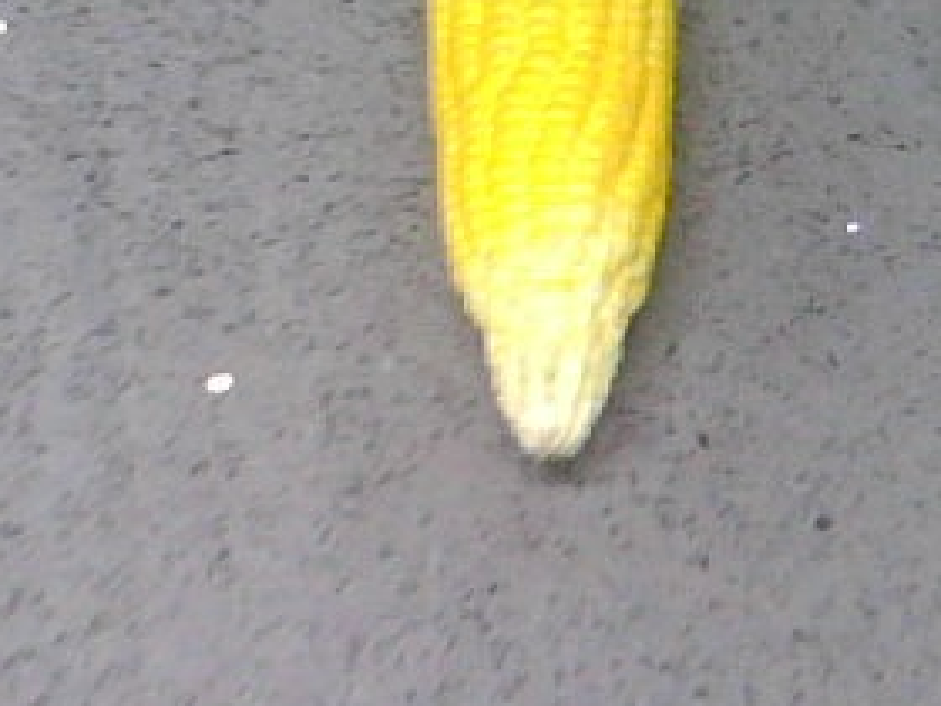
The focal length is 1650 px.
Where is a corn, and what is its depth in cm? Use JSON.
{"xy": [552, 75], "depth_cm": 30.5}
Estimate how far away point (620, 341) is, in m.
0.300
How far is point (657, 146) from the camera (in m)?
0.309
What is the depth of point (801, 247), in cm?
34.4
